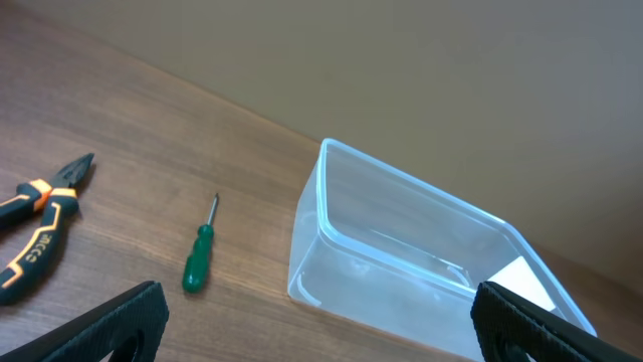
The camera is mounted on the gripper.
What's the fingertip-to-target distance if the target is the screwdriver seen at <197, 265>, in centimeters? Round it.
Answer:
about 21 centimeters
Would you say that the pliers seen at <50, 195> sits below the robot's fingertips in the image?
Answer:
no
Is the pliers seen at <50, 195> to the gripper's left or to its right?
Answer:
left
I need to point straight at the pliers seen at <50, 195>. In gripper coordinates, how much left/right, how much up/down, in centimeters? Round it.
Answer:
left by 22 centimeters, down by 5 centimeters
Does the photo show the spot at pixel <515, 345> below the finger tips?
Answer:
yes
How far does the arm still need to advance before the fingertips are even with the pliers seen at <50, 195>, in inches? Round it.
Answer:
about 6 inches
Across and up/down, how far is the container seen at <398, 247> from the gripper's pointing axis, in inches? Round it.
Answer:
right by 4 inches, down by 8 inches
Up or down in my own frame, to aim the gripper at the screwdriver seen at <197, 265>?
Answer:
down
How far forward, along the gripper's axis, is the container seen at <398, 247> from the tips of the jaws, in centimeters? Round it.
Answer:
about 29 centimeters
